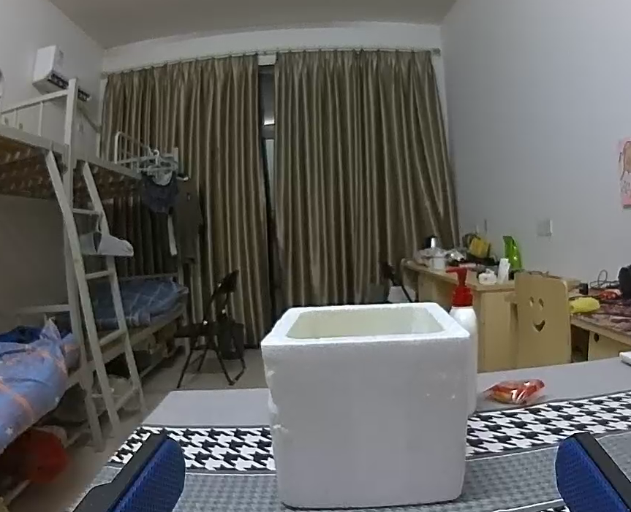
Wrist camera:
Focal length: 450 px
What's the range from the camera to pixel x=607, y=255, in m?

1.748

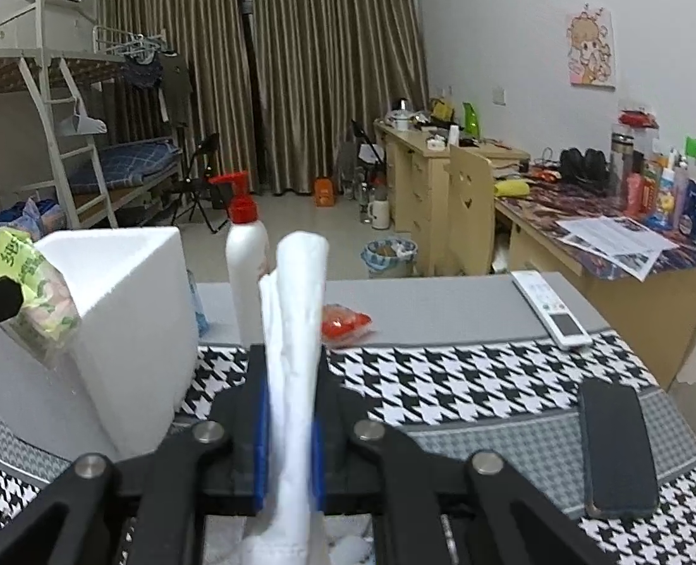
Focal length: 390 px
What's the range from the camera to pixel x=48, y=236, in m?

0.330

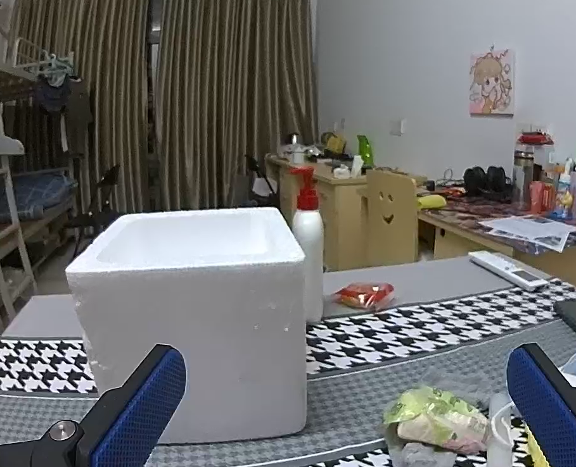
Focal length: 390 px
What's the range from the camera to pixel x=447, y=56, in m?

1.807

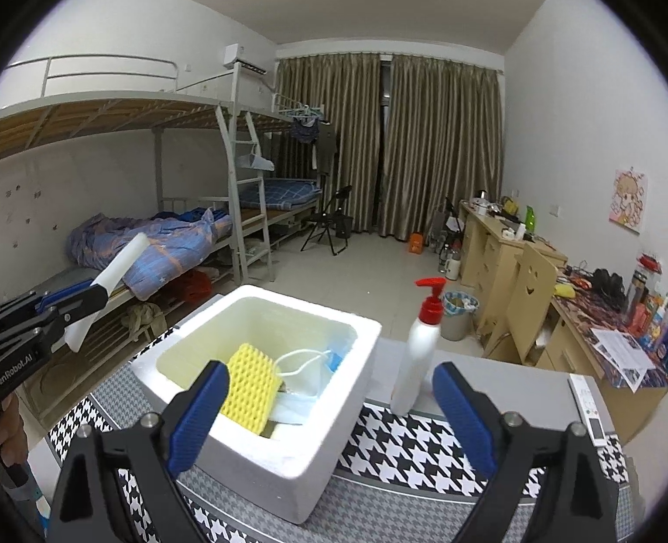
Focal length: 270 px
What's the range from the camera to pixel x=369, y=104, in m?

3.162

